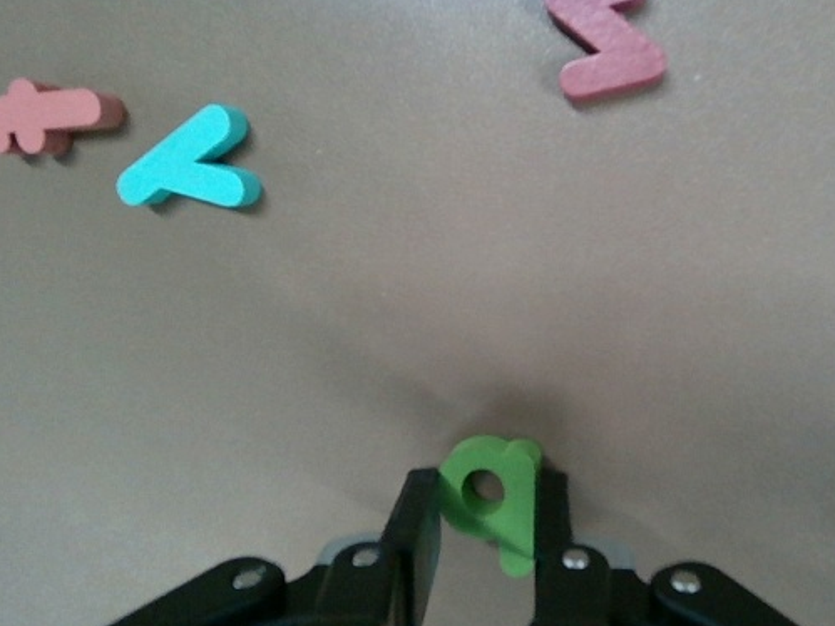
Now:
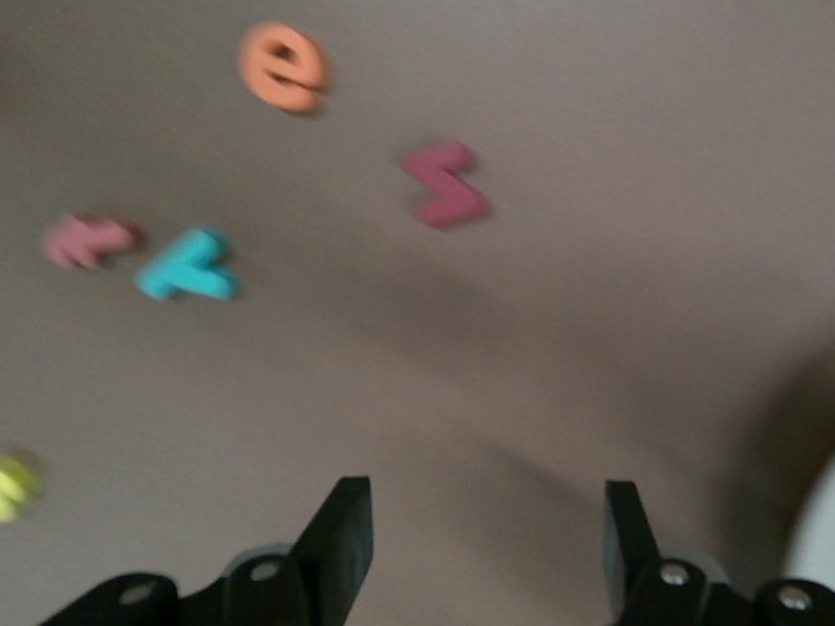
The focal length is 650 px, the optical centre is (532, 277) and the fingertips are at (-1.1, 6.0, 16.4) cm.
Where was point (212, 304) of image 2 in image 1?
[217, 218]
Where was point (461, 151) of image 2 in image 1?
out of view
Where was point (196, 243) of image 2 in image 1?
[205, 127]
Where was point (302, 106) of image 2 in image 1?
out of view
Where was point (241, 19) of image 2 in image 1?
out of view
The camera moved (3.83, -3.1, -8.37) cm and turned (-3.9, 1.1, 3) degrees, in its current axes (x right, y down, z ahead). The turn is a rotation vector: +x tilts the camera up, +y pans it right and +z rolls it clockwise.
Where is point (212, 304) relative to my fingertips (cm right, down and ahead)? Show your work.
Match in image 1: (217, 218)
Lens distortion: small
Corrected for the turn = (217, 218) rotated by (3.9, -1.1, -3) degrees = (195, 190)
Parallax in y = 190 − 304 = -114 px
Pixels from centre = 190 − 277 = -87 px
Depth = (focal length × move down − pixels from centre × move ahead) ÷ parallax = (650 × (-3.1) − (-87) × (-8.37)) ÷ (-114) = (-2015 − 728.19) ÷ (-114) = -2743.19 ÷ (-114) = 24.1 cm
Right of the camera = (x − centre x) × depth ÷ focal length = (212 − 532) × 24.1 ÷ 650 = -11.9 cm
Down from the camera = (y − centre y) × depth ÷ focal length = (304 − 277) × 24.1 ÷ 650 = 1.0 cm
From the fingertips = (right, down, depth) − fingertips = (-11.9, 1.0, 24.1) − (-1.1, 6.0, 16.4) = (-10.8, -5.0, 7.7) cm
Between the fingers? no
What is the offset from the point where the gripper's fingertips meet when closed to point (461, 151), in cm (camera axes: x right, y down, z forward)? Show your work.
Match in image 1: out of view, so can't triangulate
Depth ≈ 21.0 cm
Right of the camera = (x − centre x) × depth ÷ focal length = (461 − 532) × 21.0 ÷ 650 = -2.3 cm
Down from the camera = (y − centre y) × depth ÷ focal length = (151 − 277) × 21.0 ÷ 650 = -4.1 cm
From the fingertips = (right, down, depth) − fingertips = (-2.3, -4.1, 21.0) − (-1.1, 6.0, 16.4) = (-1.2, -10.1, 4.6) cm
Between the fingers? no
